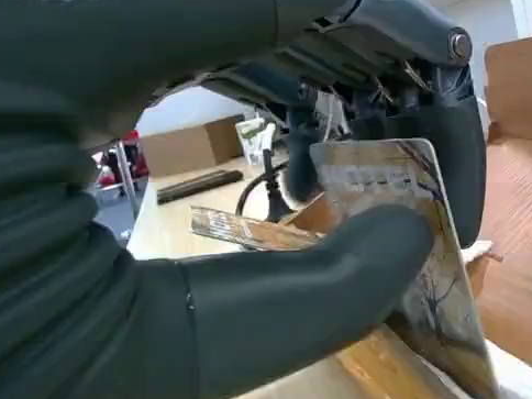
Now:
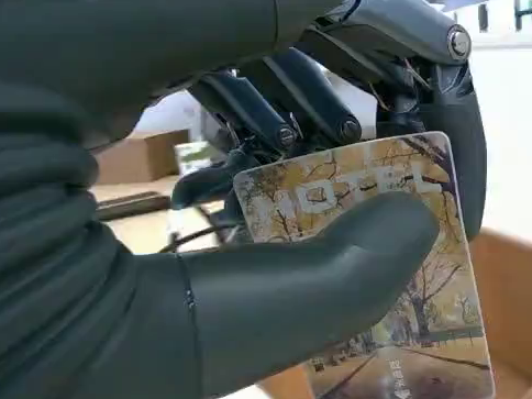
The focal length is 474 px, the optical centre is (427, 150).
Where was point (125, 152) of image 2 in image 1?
[188, 140]
